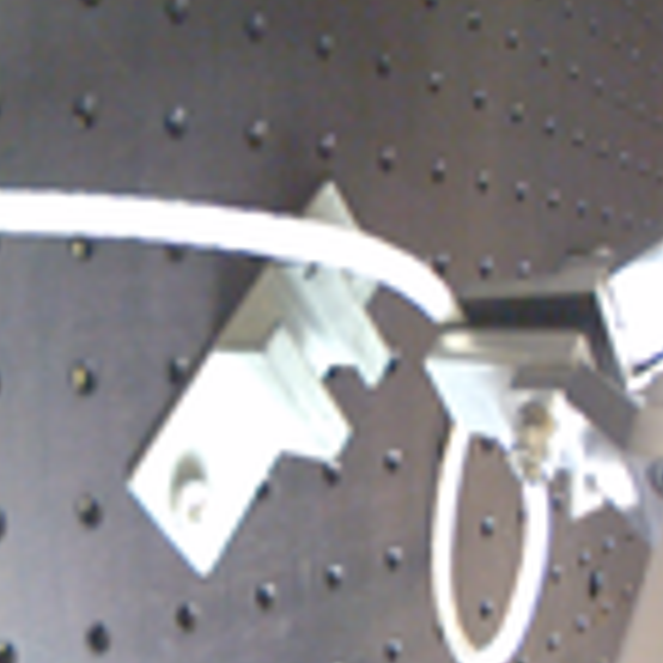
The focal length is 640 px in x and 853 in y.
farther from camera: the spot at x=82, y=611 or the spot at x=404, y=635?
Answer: The spot at x=404, y=635
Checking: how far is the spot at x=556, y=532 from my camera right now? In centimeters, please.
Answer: 26.4 cm
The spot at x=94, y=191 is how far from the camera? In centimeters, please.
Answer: 14.8 cm
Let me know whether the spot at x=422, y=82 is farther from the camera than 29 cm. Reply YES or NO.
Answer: NO
